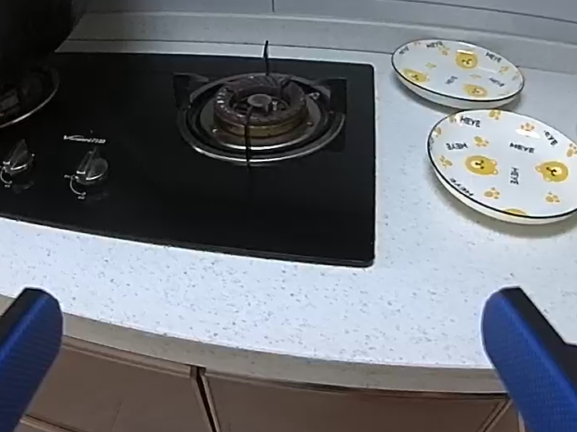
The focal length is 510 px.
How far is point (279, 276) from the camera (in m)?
0.422
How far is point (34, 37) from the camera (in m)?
0.545
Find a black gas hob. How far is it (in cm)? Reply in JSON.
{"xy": [141, 147], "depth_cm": 57.6}
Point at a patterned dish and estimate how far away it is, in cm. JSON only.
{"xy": [515, 169], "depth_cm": 52.6}
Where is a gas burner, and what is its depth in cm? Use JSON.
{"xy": [260, 118], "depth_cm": 58.4}
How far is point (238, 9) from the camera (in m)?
0.802
